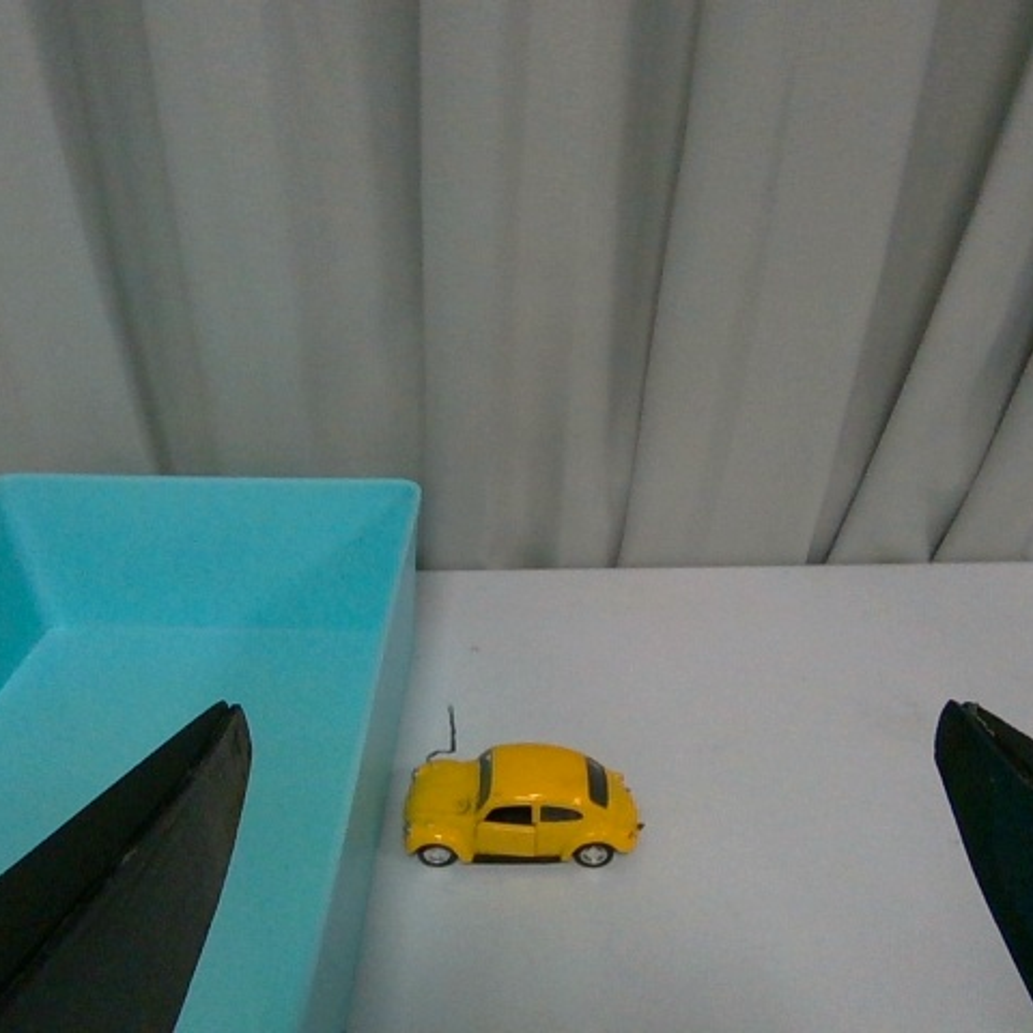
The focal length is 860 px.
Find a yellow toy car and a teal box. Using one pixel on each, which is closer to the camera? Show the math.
Yellow toy car: pixel (530, 801), depth ≈ 36.4 cm
Teal box: pixel (57, 629), depth ≈ 51.0 cm
Compare the depths: 36.4 < 51.0
Closer: yellow toy car
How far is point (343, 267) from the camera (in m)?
0.45
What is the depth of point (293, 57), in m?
0.39
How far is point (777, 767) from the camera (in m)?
0.43
